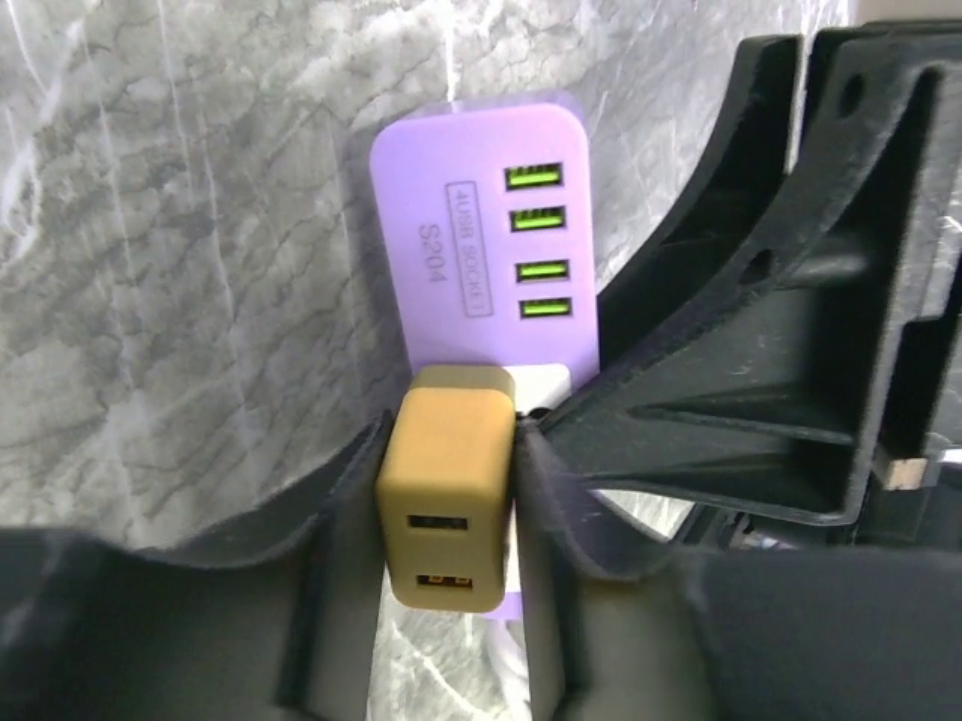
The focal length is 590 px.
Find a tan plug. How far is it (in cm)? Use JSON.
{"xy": [448, 481], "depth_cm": 11.7}
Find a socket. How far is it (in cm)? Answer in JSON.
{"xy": [481, 226], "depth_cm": 13.3}
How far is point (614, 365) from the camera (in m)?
0.14
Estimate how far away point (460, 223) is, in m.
0.13
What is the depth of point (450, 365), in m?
0.15
